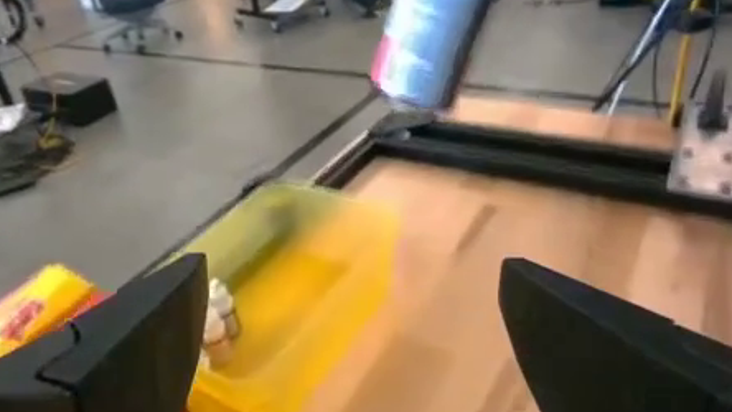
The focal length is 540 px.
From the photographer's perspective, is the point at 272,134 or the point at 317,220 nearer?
the point at 317,220

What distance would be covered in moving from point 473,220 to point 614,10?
12.699ft

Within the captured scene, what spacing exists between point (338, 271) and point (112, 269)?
165.3cm

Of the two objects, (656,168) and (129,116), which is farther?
(129,116)

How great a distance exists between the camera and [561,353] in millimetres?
90

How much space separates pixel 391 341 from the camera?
15.08 inches

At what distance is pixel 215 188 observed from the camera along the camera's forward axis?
88.35 inches

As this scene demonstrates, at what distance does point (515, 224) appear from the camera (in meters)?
0.484

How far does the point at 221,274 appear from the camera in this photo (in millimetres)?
418

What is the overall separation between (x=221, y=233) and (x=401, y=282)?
14.8 cm

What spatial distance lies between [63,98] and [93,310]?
3.274m

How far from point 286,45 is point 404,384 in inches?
146.98

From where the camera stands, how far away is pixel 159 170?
242.7 centimetres

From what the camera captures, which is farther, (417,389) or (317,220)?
(317,220)

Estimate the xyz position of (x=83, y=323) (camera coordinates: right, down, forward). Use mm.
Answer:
(-39, 16, 70)

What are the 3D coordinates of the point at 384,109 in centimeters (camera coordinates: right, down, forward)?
(8.9, -50.2, 278.6)

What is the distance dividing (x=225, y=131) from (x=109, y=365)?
9.122 feet

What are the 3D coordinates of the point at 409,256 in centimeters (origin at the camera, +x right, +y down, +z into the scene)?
(3.5, 4.2, 46.0)

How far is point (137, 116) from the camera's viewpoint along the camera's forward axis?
9.814 ft

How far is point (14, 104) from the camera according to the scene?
2890 millimetres

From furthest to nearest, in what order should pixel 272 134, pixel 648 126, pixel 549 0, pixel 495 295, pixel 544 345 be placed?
1. pixel 549 0
2. pixel 272 134
3. pixel 648 126
4. pixel 495 295
5. pixel 544 345

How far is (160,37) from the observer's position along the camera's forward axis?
4381 millimetres

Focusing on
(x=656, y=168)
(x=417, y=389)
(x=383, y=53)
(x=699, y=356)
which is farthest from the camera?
(x=656, y=168)
